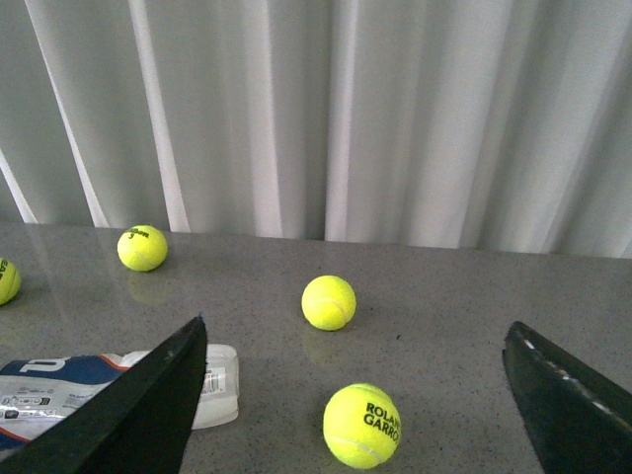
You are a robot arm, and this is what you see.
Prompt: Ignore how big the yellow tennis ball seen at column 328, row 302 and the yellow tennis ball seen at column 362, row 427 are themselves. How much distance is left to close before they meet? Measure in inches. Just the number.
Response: 5.0

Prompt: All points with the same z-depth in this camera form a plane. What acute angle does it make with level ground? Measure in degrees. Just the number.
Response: 61

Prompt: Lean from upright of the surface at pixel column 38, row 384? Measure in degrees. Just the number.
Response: 85

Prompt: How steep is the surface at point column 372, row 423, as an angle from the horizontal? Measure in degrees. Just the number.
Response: 39

